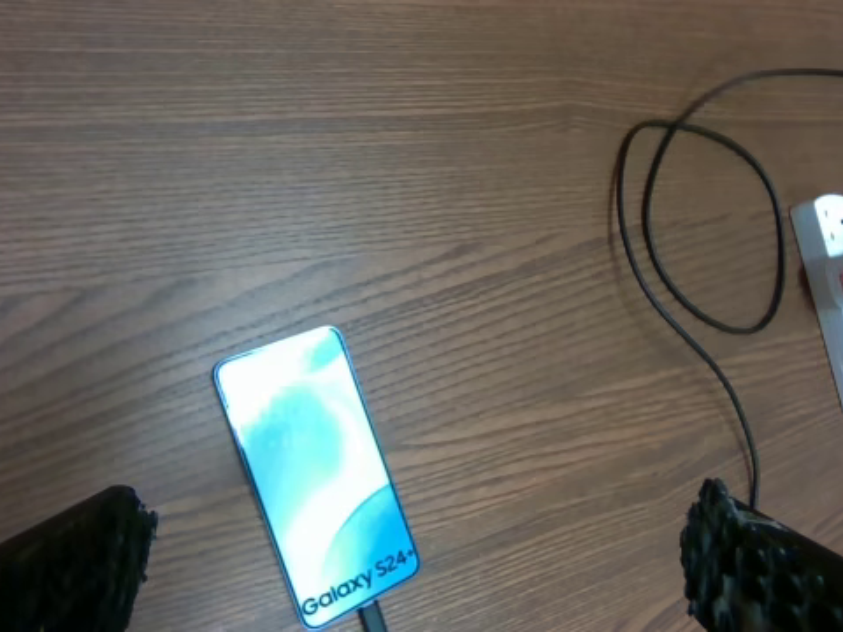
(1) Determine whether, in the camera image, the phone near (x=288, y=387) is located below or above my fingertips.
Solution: above
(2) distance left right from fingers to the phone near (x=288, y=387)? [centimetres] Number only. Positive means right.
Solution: -7.7
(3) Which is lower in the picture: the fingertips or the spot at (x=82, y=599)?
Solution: the spot at (x=82, y=599)
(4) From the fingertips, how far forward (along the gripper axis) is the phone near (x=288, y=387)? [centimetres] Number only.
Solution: 20.2
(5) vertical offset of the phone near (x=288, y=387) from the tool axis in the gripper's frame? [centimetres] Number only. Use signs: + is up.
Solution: -10.6
